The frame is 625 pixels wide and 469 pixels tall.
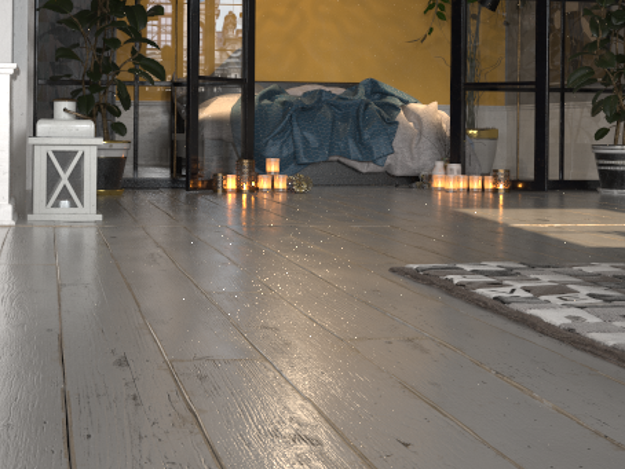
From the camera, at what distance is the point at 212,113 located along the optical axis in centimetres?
705

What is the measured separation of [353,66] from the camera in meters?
10.2

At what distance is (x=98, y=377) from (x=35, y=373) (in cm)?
10

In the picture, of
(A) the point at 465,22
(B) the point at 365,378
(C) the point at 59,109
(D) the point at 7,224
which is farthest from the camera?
(A) the point at 465,22

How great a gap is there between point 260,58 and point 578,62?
3104 millimetres

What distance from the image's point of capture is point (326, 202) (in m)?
6.12

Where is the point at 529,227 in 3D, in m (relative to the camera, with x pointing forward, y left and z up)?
(4.69, -0.82, 0.03)

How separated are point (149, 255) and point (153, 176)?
12.7ft

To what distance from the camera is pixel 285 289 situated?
2.76 m

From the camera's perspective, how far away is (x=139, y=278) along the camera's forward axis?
2940 millimetres

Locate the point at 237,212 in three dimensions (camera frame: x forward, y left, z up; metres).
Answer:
(5.34, 0.33, 0.10)

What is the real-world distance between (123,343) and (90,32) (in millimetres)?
5389

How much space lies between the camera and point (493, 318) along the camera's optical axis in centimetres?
239

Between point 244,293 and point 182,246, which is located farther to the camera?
point 182,246

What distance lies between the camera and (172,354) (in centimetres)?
195

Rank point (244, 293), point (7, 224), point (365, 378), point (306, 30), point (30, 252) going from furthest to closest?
point (306, 30), point (7, 224), point (30, 252), point (244, 293), point (365, 378)

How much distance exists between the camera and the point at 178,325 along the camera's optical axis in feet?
7.32

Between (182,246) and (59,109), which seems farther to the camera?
(59,109)

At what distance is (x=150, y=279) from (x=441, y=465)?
5.44ft

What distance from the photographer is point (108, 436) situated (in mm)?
1426

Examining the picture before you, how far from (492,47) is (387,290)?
196 inches

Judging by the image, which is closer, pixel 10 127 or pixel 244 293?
pixel 244 293

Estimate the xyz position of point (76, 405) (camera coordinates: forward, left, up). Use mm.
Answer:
(1586, 306, -220)
